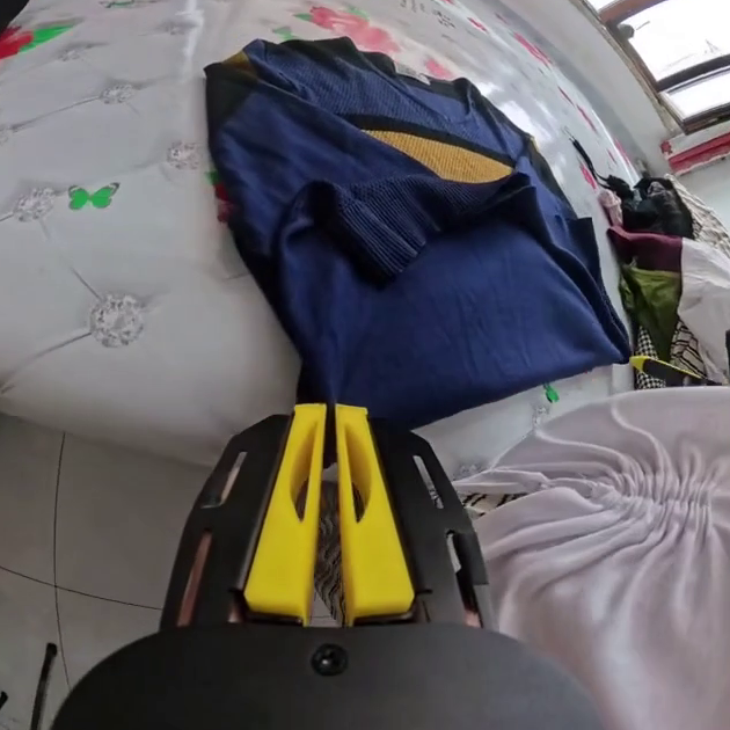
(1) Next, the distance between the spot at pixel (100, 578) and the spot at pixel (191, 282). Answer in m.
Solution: It comes to 1.152m.
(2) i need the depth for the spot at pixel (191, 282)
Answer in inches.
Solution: About 8.0in.
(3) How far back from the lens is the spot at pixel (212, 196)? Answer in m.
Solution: The depth is 0.225m.
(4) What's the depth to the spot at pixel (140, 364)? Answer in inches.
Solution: Approximately 7.1in.
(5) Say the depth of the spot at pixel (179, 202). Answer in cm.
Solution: Its depth is about 21.1cm.
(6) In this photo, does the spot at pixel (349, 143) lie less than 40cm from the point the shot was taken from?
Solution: yes
